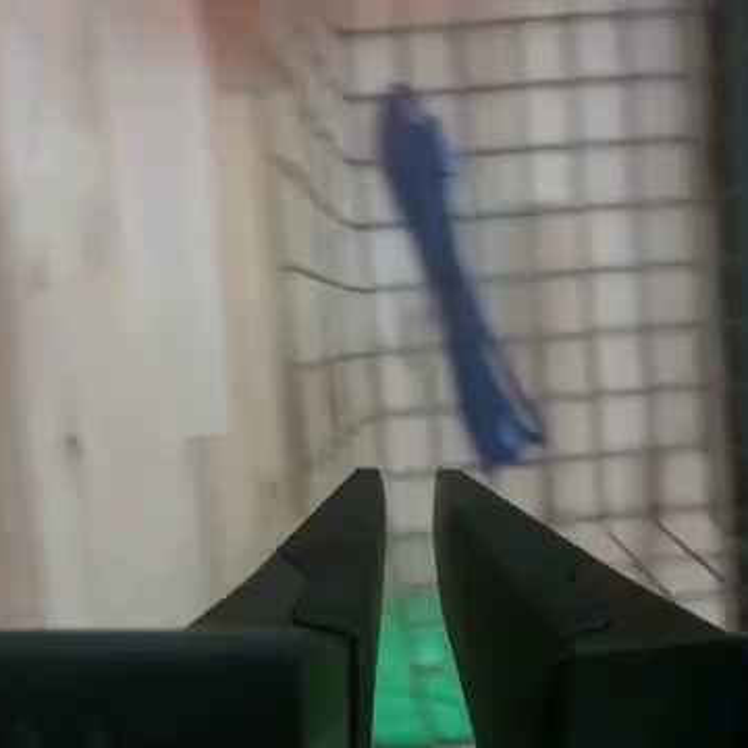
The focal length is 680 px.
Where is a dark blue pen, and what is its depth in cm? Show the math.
Position in the image: (451, 306)
Opposite edges: (389, 90), (517, 464)
Span in pixels = √((517 - 389)² + (464 - 90)²) = 395 px
Actual span ≈ 17.8 cm
Distance from the camera = focal length · actual span / span in pixels = 680 · 17.8 / 395 = 30.6 cm
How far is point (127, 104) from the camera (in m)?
0.297
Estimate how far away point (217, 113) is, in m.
0.298
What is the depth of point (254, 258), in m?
0.302
